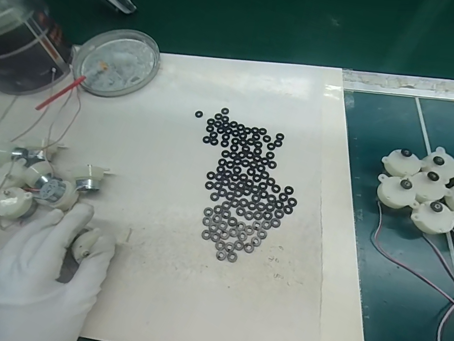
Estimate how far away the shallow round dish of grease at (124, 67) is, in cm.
39.1
